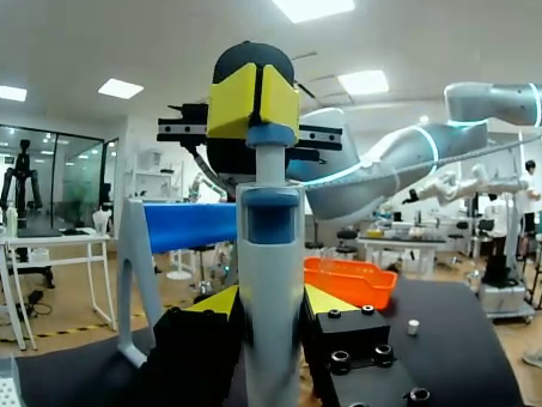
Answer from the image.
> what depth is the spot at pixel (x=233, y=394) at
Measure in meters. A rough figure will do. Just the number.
0.29
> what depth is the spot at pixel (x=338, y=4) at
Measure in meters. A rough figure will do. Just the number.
1.52
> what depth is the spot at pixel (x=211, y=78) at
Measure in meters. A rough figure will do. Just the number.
3.05
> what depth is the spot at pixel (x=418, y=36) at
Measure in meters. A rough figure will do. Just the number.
1.79
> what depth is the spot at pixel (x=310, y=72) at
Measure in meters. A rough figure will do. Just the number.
2.87
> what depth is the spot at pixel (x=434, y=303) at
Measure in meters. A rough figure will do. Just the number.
0.56
